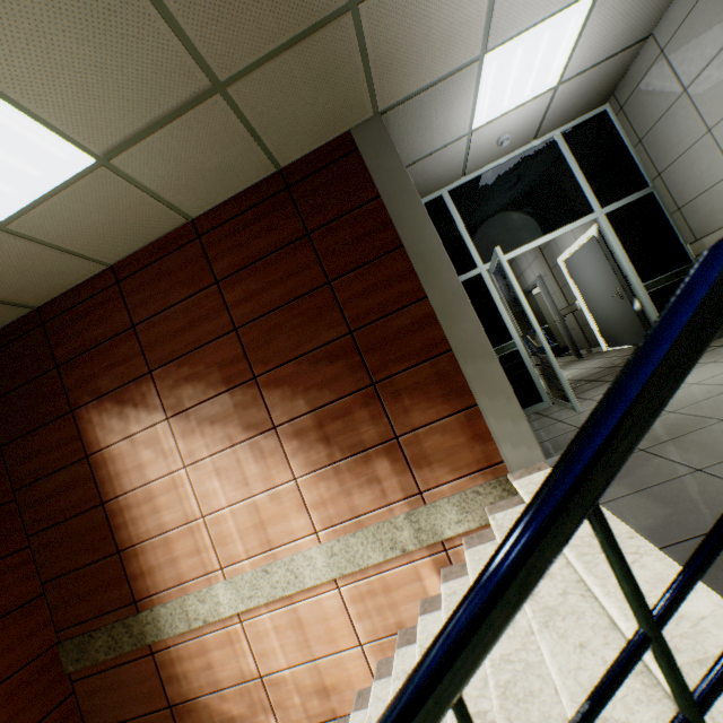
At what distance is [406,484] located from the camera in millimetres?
3080

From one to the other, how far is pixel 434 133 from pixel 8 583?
619 centimetres

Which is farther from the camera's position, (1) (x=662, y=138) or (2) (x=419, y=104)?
(1) (x=662, y=138)

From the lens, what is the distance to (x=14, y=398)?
3.89 metres

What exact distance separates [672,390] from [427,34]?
333cm

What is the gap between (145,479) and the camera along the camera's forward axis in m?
3.55

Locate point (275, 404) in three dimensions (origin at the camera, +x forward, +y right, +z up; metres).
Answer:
(3.33, -0.80, -0.40)

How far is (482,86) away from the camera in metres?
3.45

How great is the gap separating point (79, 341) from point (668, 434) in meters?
5.19

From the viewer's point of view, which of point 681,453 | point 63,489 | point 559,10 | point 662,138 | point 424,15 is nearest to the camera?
point 681,453

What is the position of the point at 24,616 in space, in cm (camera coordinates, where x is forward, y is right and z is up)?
(350, -326, -246)

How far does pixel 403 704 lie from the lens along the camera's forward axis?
50 centimetres

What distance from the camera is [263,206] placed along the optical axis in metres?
3.43

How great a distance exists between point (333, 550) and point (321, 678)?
1.12 meters

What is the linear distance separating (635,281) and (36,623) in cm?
762

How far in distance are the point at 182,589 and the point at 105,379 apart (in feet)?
7.21

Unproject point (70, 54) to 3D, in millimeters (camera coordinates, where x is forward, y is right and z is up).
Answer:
(1929, -1552, 1636)

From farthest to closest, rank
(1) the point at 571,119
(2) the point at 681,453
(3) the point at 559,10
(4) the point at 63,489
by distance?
(1) the point at 571,119 → (4) the point at 63,489 → (3) the point at 559,10 → (2) the point at 681,453

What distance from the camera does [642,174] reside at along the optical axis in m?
4.62

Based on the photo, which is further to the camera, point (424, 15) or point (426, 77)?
point (426, 77)

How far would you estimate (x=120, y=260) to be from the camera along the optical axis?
370cm

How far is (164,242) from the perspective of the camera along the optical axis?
3617 millimetres

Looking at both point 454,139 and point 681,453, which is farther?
point 454,139
